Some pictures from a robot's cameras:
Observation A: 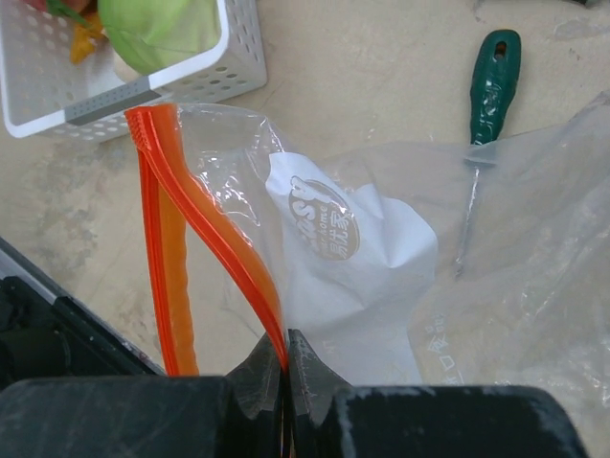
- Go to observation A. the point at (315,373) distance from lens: 9 centimetres
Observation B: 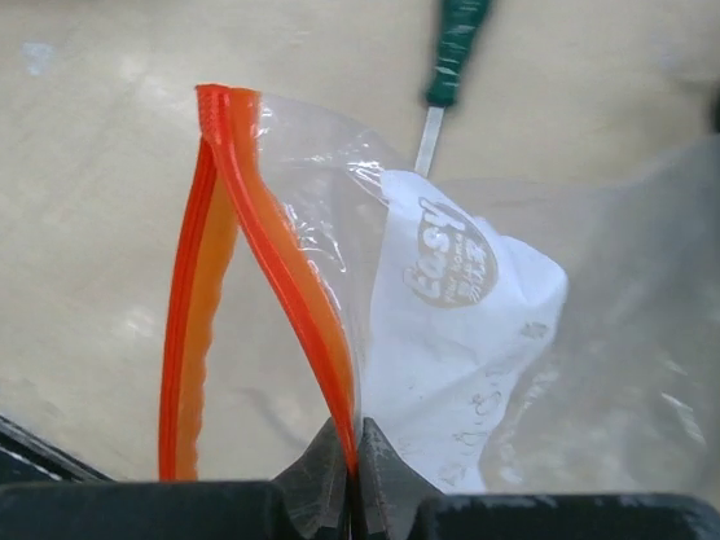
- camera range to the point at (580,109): 30 centimetres
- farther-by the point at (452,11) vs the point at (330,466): 18 centimetres
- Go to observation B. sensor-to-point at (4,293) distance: 30 centimetres
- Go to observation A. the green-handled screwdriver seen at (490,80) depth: 26 centimetres
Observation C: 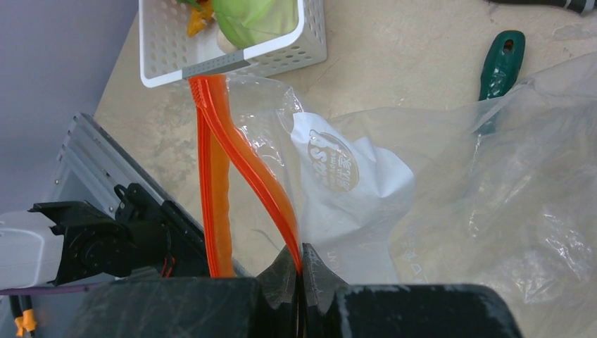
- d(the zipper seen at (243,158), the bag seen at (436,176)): 23 centimetres
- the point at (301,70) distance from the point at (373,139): 12 centimetres
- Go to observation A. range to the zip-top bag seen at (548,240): 27 centimetres
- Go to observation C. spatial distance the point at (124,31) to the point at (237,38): 34 centimetres
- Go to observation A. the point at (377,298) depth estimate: 28 centimetres
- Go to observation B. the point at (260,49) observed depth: 29 centimetres
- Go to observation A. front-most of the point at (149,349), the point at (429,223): the point at (429,223)
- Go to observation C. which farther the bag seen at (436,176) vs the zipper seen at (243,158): the bag
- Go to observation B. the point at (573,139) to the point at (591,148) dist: 1 centimetre
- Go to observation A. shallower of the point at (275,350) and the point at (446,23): the point at (275,350)
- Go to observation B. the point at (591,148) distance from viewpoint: 30 centimetres
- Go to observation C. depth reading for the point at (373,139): 31 centimetres
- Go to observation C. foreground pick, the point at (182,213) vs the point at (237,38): the point at (237,38)
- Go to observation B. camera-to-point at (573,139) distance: 30 centimetres
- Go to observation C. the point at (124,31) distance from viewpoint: 51 centimetres
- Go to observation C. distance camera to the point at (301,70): 36 centimetres
